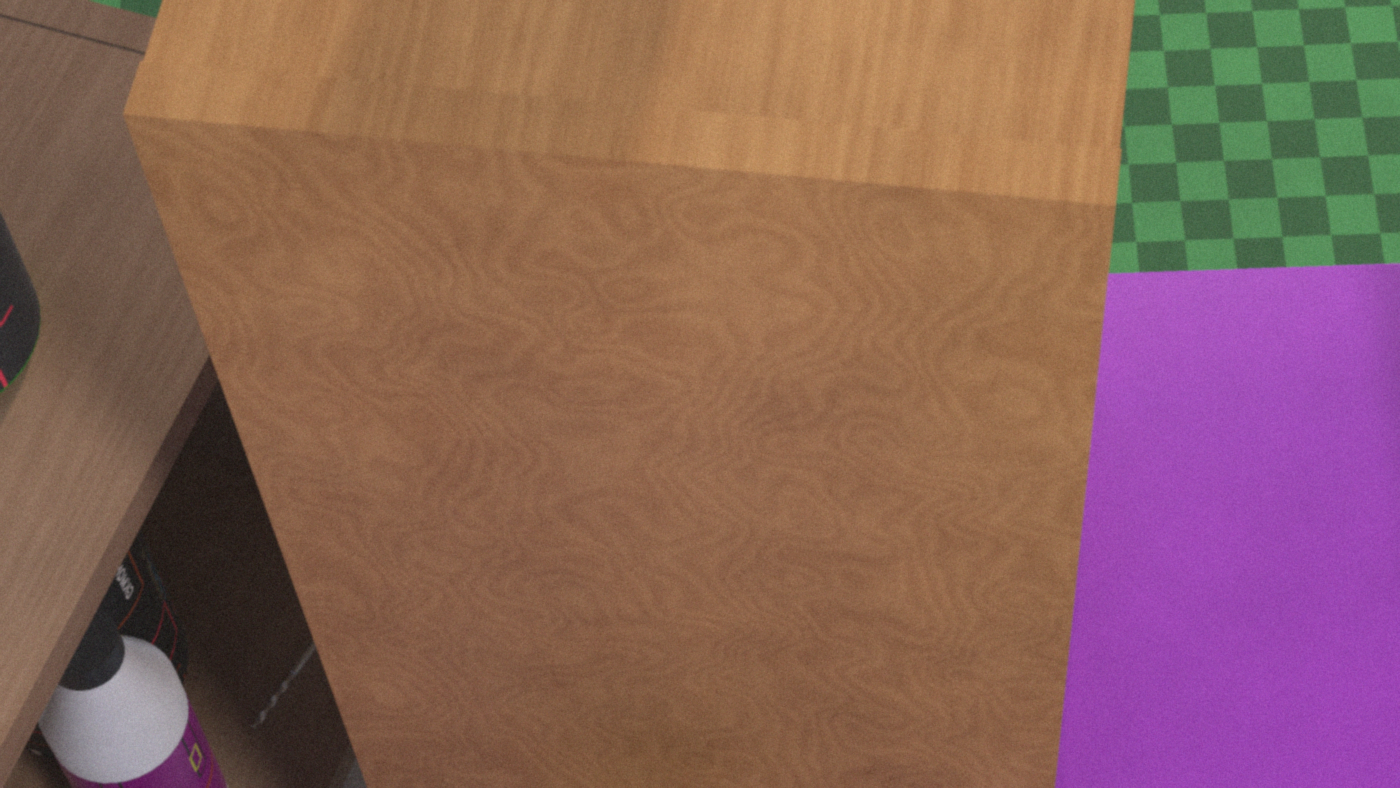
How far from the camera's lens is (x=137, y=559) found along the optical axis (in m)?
1.193

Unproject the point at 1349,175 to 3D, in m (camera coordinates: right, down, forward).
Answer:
(0.562, -0.189, 2.556)

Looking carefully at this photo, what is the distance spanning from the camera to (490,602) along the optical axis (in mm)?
878

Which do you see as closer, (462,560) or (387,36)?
(387,36)

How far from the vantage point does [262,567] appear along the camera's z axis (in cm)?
130.8

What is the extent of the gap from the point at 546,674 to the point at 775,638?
0.276 ft

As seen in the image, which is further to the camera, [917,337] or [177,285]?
[177,285]

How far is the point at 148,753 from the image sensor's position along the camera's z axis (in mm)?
1138

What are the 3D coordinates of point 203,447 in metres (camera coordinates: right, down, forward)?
(-0.225, 0.024, 1.338)

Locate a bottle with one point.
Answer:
[125, 717]

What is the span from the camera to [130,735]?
1.129 meters

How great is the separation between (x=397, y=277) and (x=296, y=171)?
0.149ft

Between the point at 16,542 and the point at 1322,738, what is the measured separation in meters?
0.573

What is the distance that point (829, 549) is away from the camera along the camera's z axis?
2.683 feet

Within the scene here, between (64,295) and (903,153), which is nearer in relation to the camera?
(903,153)

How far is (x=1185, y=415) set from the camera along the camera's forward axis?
1341mm

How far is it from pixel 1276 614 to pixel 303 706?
42.3 cm

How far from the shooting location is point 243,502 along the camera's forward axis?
1326mm
